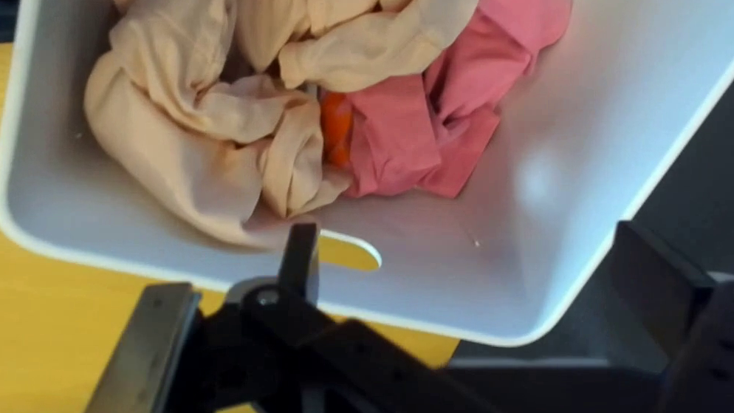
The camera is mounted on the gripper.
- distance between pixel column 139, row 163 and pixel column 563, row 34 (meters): 0.271
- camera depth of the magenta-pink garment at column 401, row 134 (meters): 0.340
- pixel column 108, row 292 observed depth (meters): 0.441
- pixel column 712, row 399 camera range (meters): 0.077
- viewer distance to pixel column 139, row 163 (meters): 0.273
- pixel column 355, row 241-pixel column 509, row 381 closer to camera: pixel column 509, row 381
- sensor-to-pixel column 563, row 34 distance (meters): 0.351
